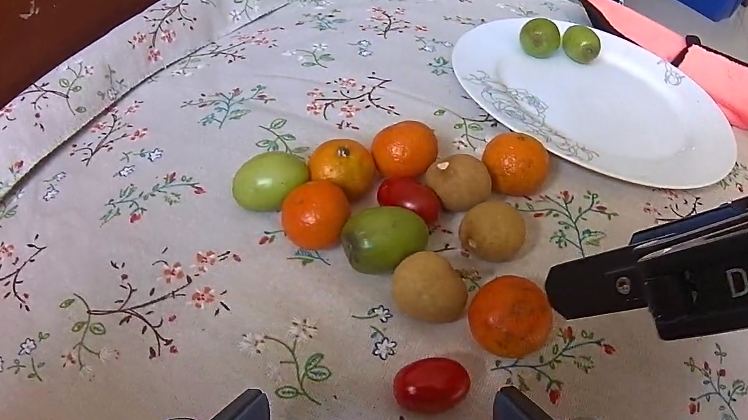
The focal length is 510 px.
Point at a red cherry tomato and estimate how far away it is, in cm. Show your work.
Position in the image: (429, 384)
Opposite edges: (393, 385), (470, 385)
Span in the image = 470 − 393 = 77 px
Physical span ≈ 2.7 cm
Depth = focal length × physical span ÷ span in the image = 510 × 2.7 ÷ 77 = 17.9 cm
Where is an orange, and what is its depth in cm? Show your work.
Position in the image: (508, 310)
Opposite edges: (491, 280), (528, 353)
Span in the image = √((528 − 491)² + (353 − 280)²) = 82 px
Physical span ≈ 3.1 cm
Depth = focal length × physical span ÷ span in the image = 510 × 3.1 ÷ 82 = 19.3 cm
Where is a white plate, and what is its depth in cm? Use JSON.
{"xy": [629, 117], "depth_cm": 30.4}
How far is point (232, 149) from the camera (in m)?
0.261
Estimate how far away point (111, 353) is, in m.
0.188
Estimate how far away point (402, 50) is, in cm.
33.7
